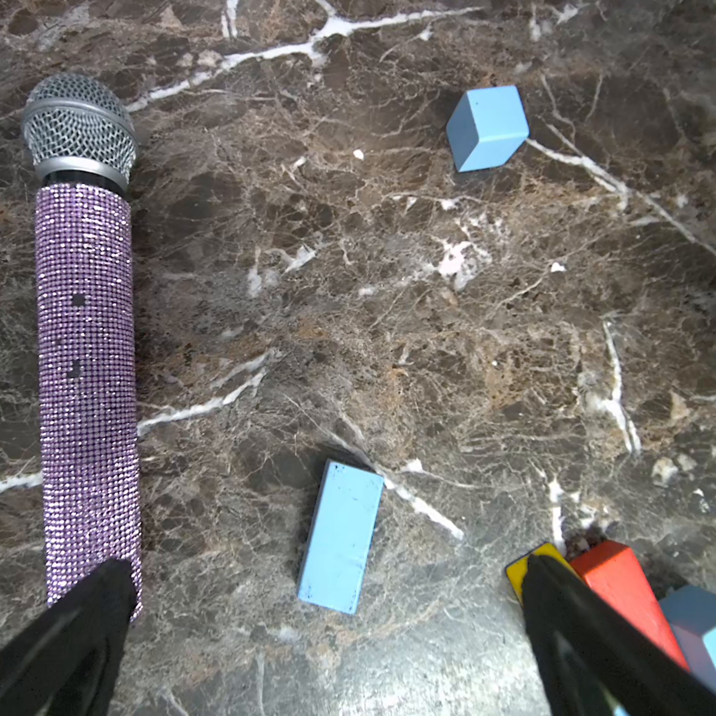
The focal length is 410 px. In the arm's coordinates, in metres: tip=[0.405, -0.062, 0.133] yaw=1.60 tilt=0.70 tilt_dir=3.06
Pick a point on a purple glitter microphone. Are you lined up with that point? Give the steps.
Purple glitter microphone: pixel (84, 343)
Where the gripper would land if it went straight down: (302, 503)
Error right in the picture ≈ -0.094 m
Error up in the picture ≈ 0.068 m
Picture right, in the arm's axes = (cos(yaw), sin(yaw)) = (cos(1.60), sin(1.60)) = (-0.029, 1.000)
Picture up, in the arm's axes = (-sin(yaw), cos(yaw)) = (-1.000, -0.029)
Move = error right · picture right + error up · picture up = -0.094 · (-0.029, 1.000) + 0.068 · (-1.000, -0.029) = (-0.065, -0.096) m
Goal = tip + move = (0.405, -0.062) + (-0.065, -0.096) = (0.340, -0.158) m
Distance to move = √((-0.065)² + (-0.096)²) = 0.116 m
Lined up (within 0.02 m)? 0.116 ≥ 0.02, so no
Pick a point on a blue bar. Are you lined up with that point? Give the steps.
Blue bar: pixel (340, 539)
Where the gripper would land if it went straight down: (302, 503)
Error right in the picture ≈ 0.018 m
Error up in the picture ≈ -0.014 m
Picture right, in the arm's axes = (cos(yaw), sin(yaw)) = (cos(1.60), sin(1.60)) = (-0.029, 1.000)
Picture up, in the arm's axes = (-sin(yaw), cos(yaw)) = (-1.000, -0.029)
Move = error right · picture right + error up · picture up = 0.018 · (-0.029, 1.000) + (-0.014) · (-1.000, -0.029) = (0.013, 0.018) m
Goal = tip + move = (0.405, -0.062) + (0.013, 0.018) = (0.418, -0.044) m
Distance to move = √(0.013² + 0.018²) = 0.022 m
Lined up (within 0.02 m)? 0.022 ≥ 0.02, so no
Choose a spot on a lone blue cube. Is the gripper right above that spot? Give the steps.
Lone blue cube: pixel (488, 126)
Where the gripper would land if it went straight down: (302, 503)
Error right in the picture ≈ 0.100 m
Error up in the picture ≈ 0.186 m
Picture right, in the arm's axes = (cos(yaw), sin(yaw)) = (cos(1.60), sin(1.60)) = (-0.029, 1.000)
Picture up, in the arm's axes = (-sin(yaw), cos(yaw)) = (-1.000, -0.029)
Move = error right · picture right + error up · picture up = 0.100 · (-0.029, 1.000) + 0.186 · (-1.000, -0.029) = (-0.189, 0.095) m
Goal = tip + move = (0.405, -0.062) + (-0.189, 0.095) = (0.216, 0.033) m
Distance to move = √((-0.189)² + 0.095²) = 0.212 m
Lined up (within 0.02 m)? 0.212 ≥ 0.02, so no
